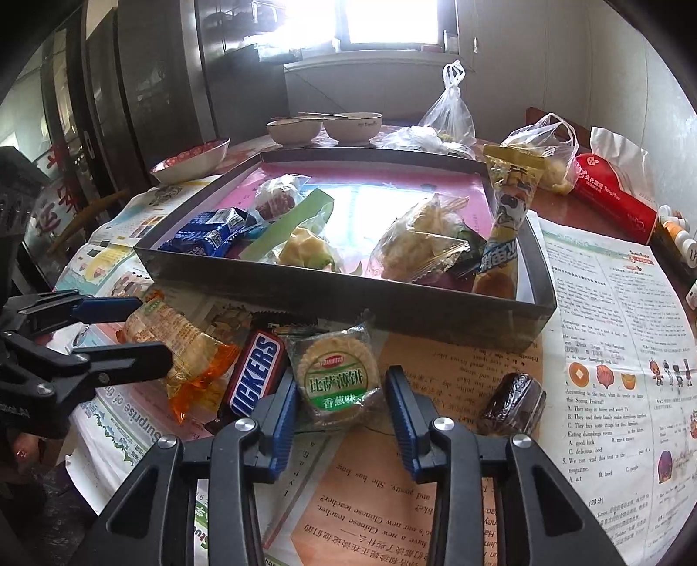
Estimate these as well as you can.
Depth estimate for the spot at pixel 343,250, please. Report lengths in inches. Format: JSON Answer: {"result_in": 7.3}
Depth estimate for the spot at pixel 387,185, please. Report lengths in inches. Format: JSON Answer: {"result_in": 10.3}
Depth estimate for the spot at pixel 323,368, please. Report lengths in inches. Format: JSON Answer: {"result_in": 4.3}
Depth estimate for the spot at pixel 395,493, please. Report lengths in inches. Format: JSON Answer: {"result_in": 3.6}
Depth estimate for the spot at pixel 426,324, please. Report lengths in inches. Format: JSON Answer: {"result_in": 5.3}
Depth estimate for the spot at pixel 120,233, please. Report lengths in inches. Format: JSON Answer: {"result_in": 11.5}
